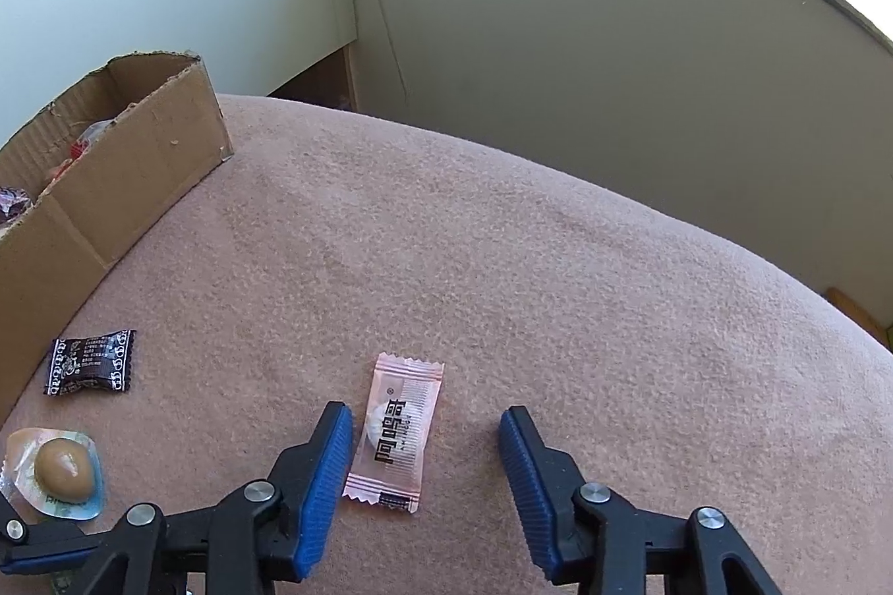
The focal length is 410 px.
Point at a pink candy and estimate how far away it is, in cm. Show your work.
Pixel: (397, 433)
Endpoints: (363, 424), (427, 438)
Apparent span = sqrt((427 - 363)**2 + (438 - 424)**2) = 66 px
Real span ~ 2.0 cm
Distance from the camera = focal length * real span / apparent span = 410 * 2.0 / 66 = 12.4 cm
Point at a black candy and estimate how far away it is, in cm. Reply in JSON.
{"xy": [90, 361], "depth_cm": 12.7}
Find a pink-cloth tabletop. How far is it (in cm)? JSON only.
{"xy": [551, 265], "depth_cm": 15.6}
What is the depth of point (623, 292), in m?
0.15
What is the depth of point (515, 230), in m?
0.17
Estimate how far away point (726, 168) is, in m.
0.44
